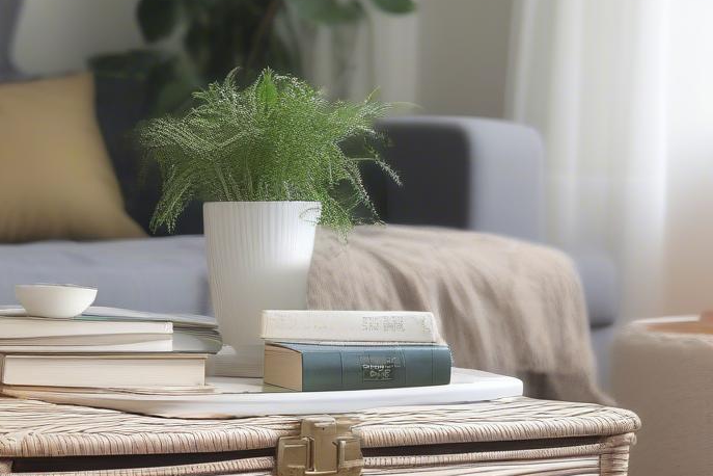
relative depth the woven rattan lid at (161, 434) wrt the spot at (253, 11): -255 centimeters
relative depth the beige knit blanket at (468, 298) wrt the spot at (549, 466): 98 centimeters
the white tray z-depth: 231 centimeters
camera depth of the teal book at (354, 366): 237 centimeters
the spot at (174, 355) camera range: 237 centimeters
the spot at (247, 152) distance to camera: 255 centimeters
